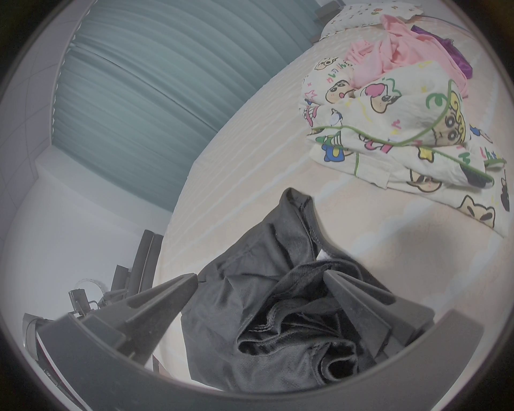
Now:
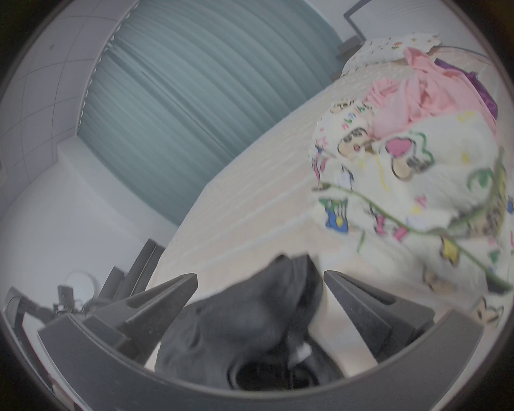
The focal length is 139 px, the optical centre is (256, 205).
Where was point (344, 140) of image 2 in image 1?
[331, 90]
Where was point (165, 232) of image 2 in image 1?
[160, 220]
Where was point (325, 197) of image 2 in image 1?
[321, 136]
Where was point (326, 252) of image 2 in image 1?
[328, 183]
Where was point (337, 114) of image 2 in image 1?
[322, 70]
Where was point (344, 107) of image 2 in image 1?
[328, 65]
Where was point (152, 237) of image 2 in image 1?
[148, 227]
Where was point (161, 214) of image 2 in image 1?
[152, 203]
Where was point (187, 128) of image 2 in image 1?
[165, 109]
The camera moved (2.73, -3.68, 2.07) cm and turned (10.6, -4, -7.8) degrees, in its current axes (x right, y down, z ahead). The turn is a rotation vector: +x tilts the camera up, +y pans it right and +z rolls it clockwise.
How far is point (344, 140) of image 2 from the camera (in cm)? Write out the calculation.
In image 1: (331, 90)
Lens distortion: too large to triangulate
Estimated depth ≈ 14.2 cm
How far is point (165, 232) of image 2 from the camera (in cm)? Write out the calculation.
In image 1: (160, 220)
Lens distortion: too large to triangulate
Estimated depth ≈ 200.9 cm
